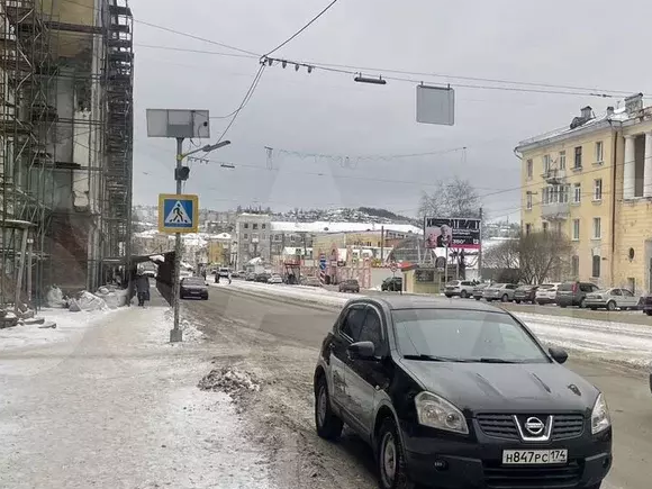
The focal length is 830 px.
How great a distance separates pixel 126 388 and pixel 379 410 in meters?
6.42

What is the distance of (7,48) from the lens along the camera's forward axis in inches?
1023

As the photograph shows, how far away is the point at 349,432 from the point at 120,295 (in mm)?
33958

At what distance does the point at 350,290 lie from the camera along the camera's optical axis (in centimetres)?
6859

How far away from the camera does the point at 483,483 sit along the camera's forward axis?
550cm

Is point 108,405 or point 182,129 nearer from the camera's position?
point 108,405

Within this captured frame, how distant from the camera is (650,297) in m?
44.9

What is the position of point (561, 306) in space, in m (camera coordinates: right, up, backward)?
(15.14, -3.98, -52.03)

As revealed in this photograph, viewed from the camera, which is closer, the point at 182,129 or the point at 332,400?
the point at 332,400

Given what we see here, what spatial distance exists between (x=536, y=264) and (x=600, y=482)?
60.2 meters

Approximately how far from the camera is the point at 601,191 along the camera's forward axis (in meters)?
66.1

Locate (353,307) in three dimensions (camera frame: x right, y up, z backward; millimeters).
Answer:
(294, -664, -8667)

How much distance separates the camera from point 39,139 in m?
32.6

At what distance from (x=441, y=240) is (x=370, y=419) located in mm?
56748

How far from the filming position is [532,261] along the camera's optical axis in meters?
64.8

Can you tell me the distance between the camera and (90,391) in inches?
453

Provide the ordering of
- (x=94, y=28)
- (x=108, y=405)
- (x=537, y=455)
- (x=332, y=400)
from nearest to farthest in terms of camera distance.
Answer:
(x=537, y=455) < (x=332, y=400) < (x=108, y=405) < (x=94, y=28)

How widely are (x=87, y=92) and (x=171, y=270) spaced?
11.4m

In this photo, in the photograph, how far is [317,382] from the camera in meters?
8.94

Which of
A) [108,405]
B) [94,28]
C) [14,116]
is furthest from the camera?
[94,28]

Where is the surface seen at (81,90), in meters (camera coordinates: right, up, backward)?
(-11.76, 7.42, -41.29)

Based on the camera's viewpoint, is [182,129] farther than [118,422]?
Yes

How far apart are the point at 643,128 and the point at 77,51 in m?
42.4
